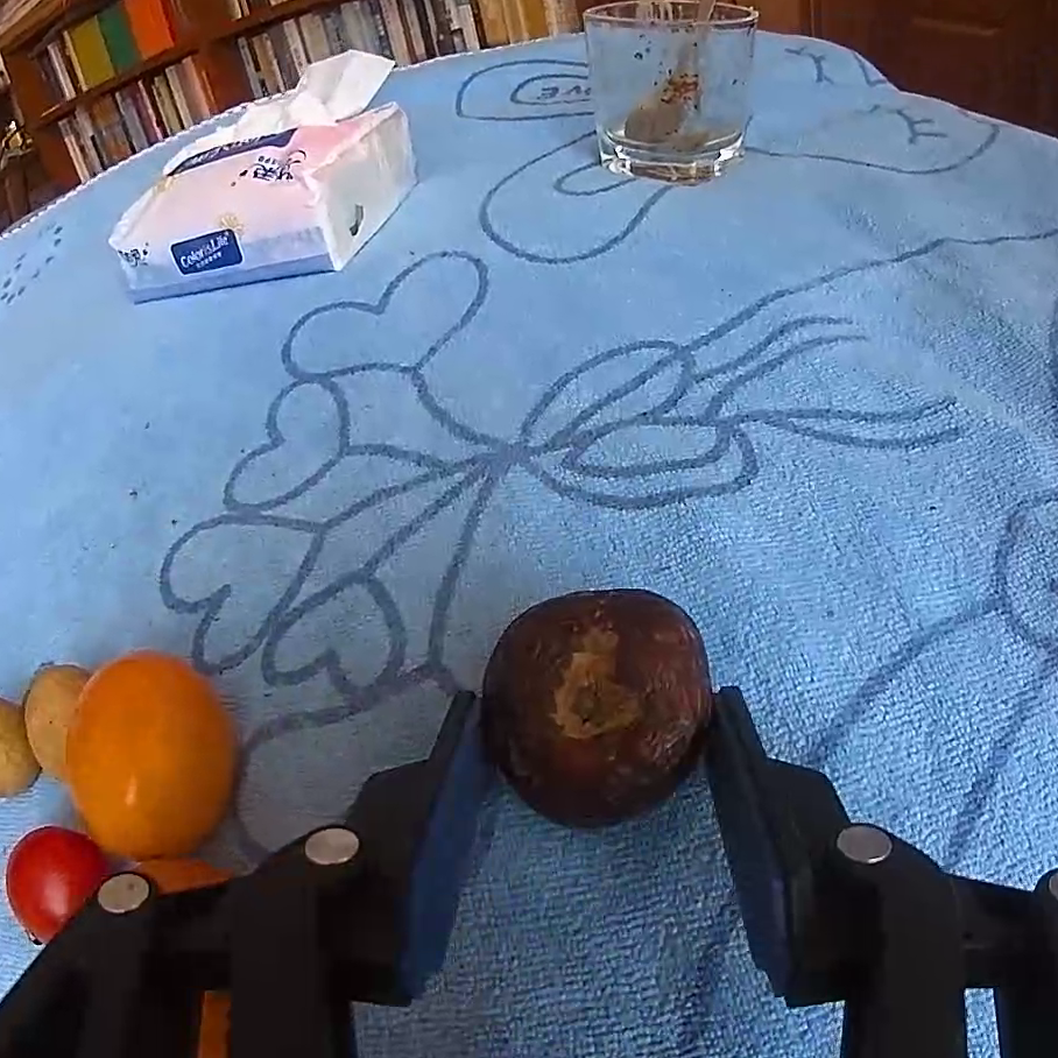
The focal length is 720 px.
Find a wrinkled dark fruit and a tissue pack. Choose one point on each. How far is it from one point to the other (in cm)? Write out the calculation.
Wrinkled dark fruit: pixel (593, 691), depth: about 11.1 cm
Tissue pack: pixel (289, 185), depth: about 23.6 cm
Offset across the image: about 19.6 cm
Depth offset = 23.6 - 11.1 = 12.5 cm
Straight-line distance = sqrt(offset across the image^2 + depth offset^2) = sqrt(19.6^2 + 12.5^2) = 23.2 cm
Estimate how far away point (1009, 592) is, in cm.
13.8
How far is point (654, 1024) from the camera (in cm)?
9.7
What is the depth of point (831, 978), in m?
0.063
